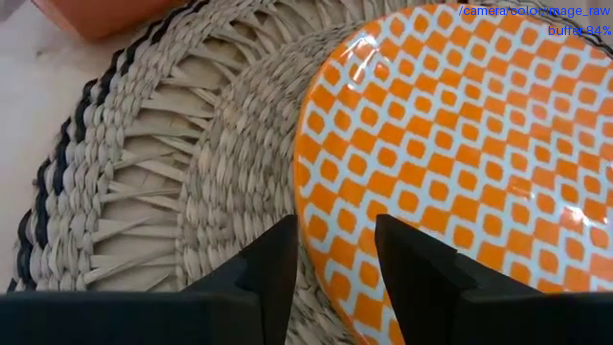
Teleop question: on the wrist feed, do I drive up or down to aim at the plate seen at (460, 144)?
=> up
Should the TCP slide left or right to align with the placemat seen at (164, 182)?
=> left
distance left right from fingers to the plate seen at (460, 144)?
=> 2.7 in right
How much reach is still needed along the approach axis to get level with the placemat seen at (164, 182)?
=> 1.6 in
